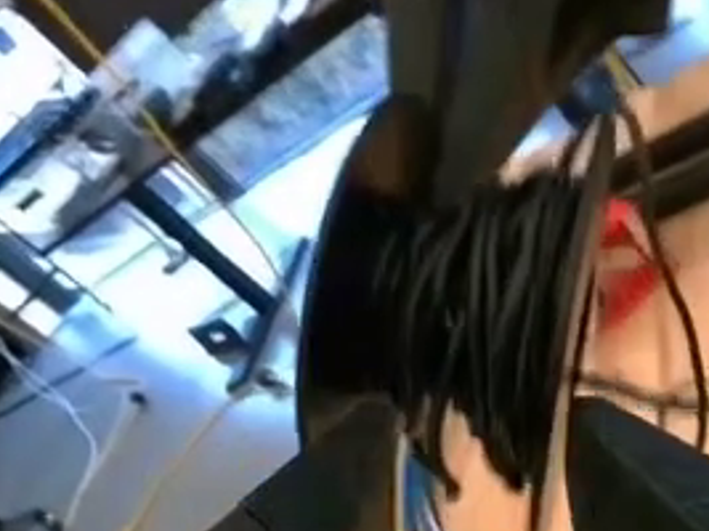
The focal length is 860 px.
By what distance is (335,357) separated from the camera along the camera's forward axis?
130mm

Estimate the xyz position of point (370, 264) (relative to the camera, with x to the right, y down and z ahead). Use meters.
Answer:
(0.003, 0.000, 0.135)

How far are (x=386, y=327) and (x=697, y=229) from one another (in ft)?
1.529

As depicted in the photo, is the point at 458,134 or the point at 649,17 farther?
the point at 649,17

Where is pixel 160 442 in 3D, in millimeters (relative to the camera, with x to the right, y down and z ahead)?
(-679, 624, 3026)

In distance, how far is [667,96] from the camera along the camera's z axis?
67.3cm

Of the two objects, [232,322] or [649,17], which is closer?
[649,17]

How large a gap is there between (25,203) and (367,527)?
9.123ft

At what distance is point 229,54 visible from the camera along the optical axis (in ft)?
7.442

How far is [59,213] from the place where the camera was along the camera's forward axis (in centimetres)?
264.2

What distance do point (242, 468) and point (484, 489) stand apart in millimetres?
2076

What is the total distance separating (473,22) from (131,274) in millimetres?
4412

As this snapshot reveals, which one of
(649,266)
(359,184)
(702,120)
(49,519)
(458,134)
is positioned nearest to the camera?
(359,184)

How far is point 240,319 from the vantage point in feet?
10.387

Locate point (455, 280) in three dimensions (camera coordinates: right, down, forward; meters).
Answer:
(0.015, 0.002, 0.130)

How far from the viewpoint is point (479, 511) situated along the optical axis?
511 millimetres

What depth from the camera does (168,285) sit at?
4.037m

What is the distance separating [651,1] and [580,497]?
5.15 inches

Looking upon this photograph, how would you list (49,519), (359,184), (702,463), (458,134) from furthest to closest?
(49,519) → (458,134) → (359,184) → (702,463)

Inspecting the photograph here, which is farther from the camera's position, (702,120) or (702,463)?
(702,120)

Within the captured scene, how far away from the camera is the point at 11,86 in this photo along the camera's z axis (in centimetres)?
382.3

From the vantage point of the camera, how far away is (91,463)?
3333 mm

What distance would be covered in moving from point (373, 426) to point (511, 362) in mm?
32
